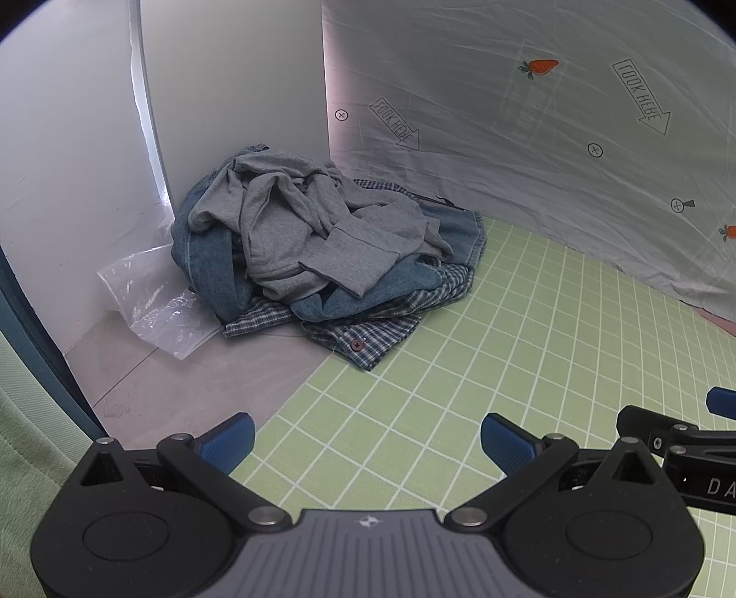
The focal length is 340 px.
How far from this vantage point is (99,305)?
0.416m

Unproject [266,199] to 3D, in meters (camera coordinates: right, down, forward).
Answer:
(-0.130, -0.174, 0.391)

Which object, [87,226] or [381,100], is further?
[381,100]

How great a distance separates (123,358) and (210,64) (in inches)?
18.06

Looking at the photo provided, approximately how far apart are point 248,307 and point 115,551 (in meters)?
0.390

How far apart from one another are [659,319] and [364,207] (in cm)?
53.2

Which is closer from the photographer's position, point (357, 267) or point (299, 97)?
point (357, 267)

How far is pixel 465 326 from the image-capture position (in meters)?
0.414

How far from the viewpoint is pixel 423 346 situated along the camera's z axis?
0.390 metres

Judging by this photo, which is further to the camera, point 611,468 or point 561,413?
point 561,413

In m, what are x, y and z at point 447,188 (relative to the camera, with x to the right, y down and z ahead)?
(0.161, -0.314, 0.654)

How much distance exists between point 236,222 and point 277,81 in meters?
0.341

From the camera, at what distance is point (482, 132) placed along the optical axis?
55.2 centimetres

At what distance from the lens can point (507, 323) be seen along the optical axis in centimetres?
41.7

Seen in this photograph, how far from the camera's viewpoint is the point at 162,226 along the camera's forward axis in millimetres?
454

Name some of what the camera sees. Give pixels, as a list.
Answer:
- clear plastic bag (152, 303)

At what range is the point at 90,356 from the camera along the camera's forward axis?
14.91 inches

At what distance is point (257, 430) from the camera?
31.2cm
